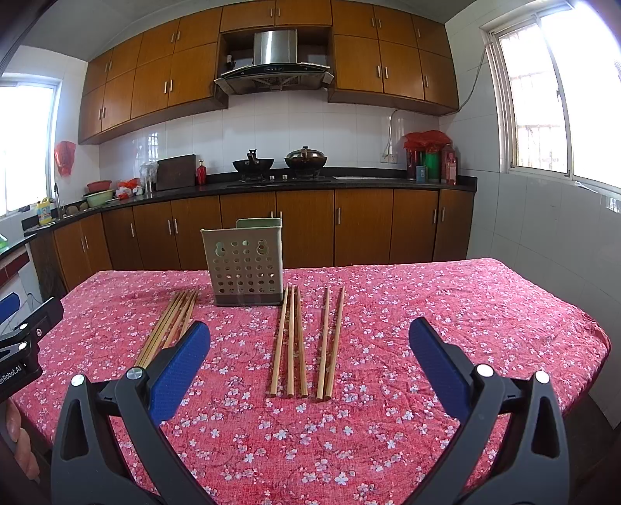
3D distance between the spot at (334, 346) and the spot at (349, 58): 193 cm
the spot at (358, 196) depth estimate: 153 cm
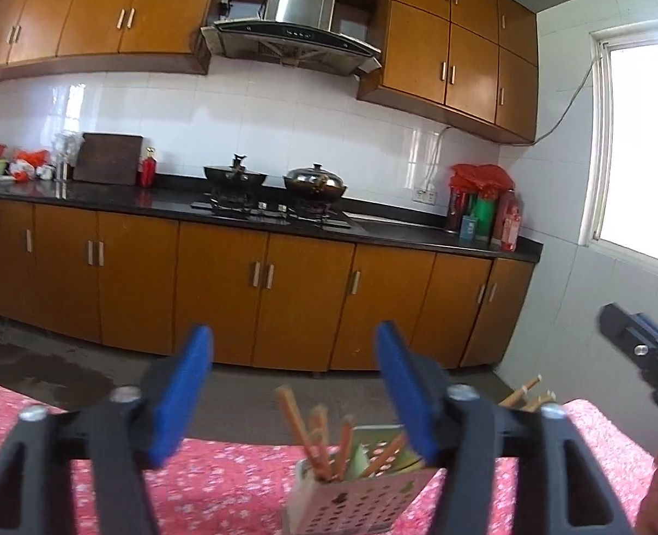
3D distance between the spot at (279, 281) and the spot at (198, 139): 95 cm
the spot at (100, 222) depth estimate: 116 cm
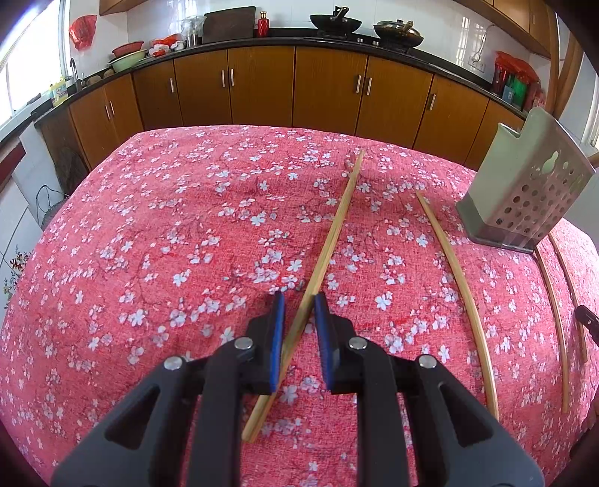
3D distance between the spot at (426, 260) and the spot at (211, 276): 15 cm
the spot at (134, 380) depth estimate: 9 cm
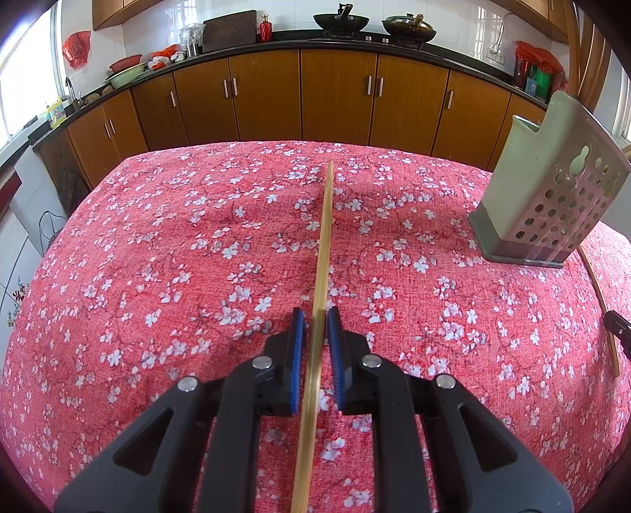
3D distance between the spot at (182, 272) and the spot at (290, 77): 123 cm
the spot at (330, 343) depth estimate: 9 cm
